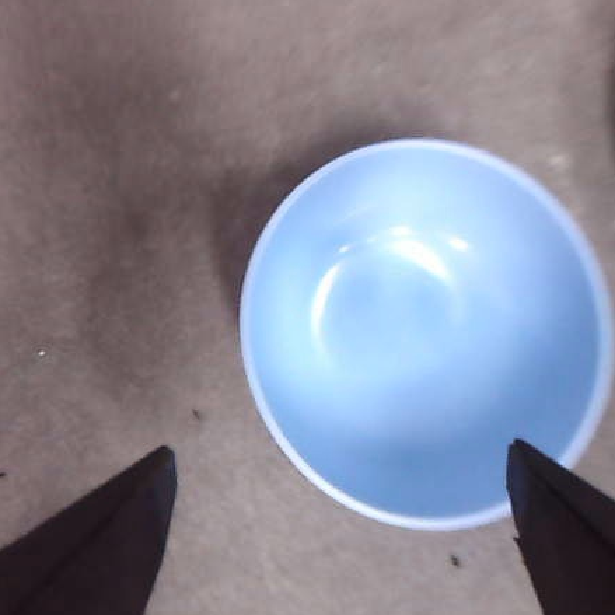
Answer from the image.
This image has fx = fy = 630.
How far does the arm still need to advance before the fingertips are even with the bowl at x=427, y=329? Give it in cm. 14.9
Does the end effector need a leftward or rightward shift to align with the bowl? right
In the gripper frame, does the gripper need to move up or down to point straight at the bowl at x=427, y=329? down
